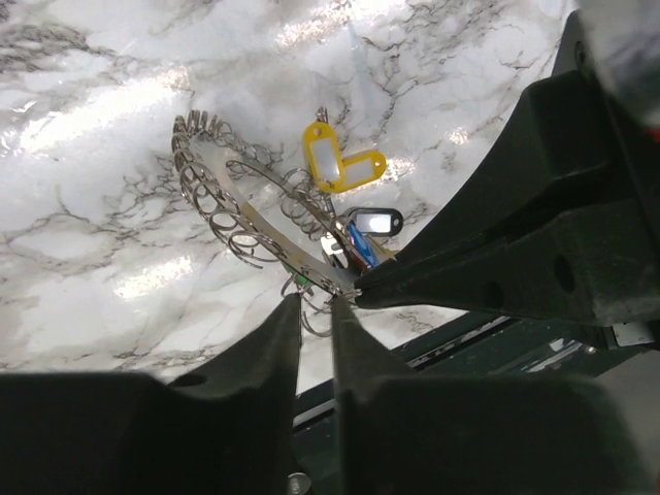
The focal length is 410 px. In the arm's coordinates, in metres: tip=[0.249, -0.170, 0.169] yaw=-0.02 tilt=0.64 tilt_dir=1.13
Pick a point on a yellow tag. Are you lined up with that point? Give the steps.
Yellow tag: at (337, 174)
Spot straight below the gripper: (263, 217)
Error right in the picture: about 0.054 m
Error up in the picture: about 0.029 m
Picture right, in the arm's axes = (cos(yaw), sin(yaw)) = (cos(-0.02), sin(-0.02)) = (1.000, -0.020)
Picture up, in the arm's axes = (-sin(yaw), cos(yaw)) = (0.020, 1.000)
Move = error right * picture right + error up * picture up = 0.054 * (1.000, -0.020) + 0.029 * (0.020, 1.000) = (0.055, 0.028) m
Goal = tip + move = (0.249, -0.170) + (0.055, 0.028) = (0.304, -0.142) m
Distance to move = sqrt(0.055^2 + 0.028^2) = 0.062 m
Lined up (within 0.02 m)? 0.062 >= 0.02, so no
